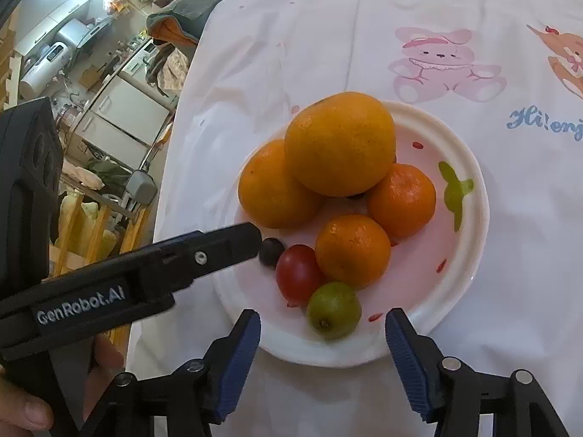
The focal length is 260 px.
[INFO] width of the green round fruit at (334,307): 3 cm.
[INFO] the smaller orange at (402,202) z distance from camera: 13 cm.
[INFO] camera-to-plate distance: 14 cm.
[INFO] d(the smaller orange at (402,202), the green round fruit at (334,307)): 7 cm.
